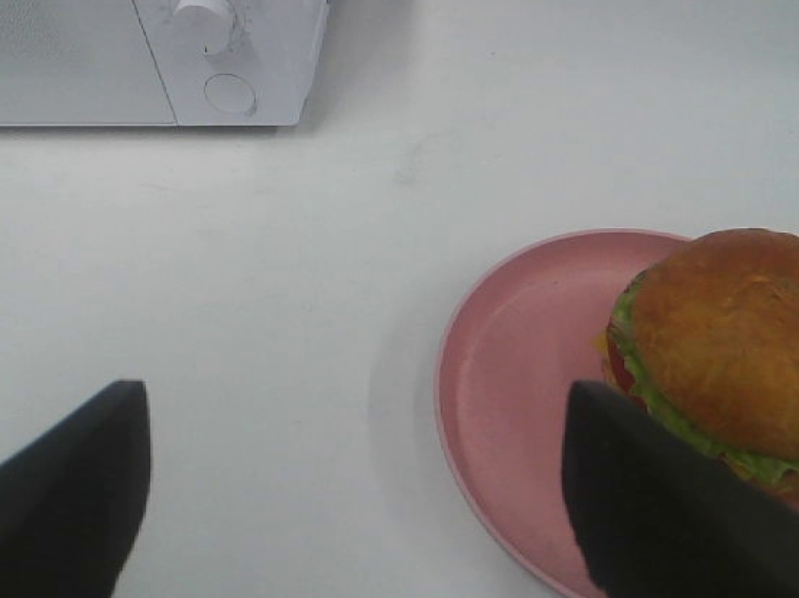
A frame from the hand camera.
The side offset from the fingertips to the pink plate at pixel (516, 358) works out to nine centimetres to the right.
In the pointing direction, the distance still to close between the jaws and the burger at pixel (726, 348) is thirteen centimetres.
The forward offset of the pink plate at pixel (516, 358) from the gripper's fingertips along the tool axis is twenty-four centimetres.
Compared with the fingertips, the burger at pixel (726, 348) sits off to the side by fourteen centimetres to the right.
